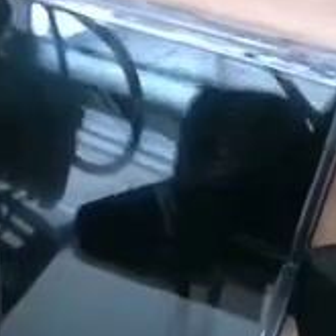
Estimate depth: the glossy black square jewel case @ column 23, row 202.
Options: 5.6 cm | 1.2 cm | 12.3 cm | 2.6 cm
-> 12.3 cm
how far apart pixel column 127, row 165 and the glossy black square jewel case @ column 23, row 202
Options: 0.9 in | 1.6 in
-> 0.9 in
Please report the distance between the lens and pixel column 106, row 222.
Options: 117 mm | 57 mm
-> 117 mm
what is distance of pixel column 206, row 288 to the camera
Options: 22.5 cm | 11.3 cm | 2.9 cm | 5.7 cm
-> 11.3 cm
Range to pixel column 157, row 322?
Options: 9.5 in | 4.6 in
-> 4.6 in
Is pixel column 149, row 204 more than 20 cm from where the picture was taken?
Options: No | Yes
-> No
